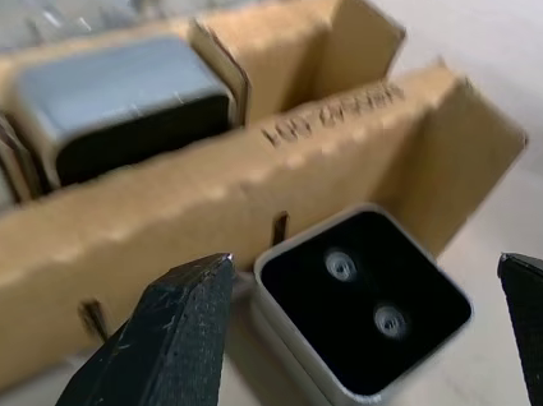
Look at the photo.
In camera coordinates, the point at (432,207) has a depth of 13.9 cm.
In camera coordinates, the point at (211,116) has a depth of 11.4 cm.
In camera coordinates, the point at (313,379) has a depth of 10.8 cm.
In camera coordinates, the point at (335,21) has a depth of 15.1 cm.
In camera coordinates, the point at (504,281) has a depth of 10.4 cm.
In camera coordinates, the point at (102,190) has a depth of 10.0 cm.
